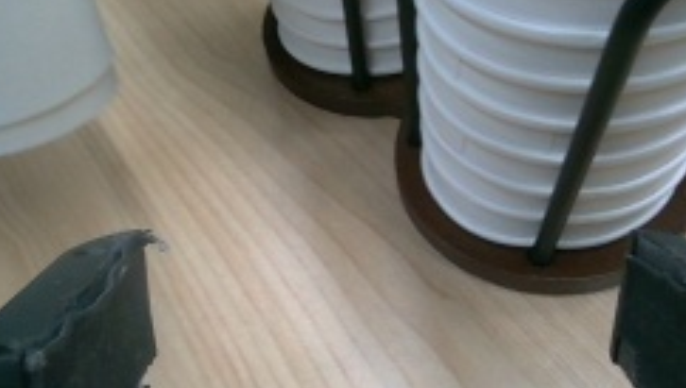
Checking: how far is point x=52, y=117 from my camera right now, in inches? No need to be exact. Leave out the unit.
7
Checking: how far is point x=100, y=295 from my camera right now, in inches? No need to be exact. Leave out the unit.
3
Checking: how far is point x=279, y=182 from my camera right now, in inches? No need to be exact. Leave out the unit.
10
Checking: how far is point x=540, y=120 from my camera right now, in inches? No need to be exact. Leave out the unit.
6
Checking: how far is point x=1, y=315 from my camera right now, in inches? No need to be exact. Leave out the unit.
3
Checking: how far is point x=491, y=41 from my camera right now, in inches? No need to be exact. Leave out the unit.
6
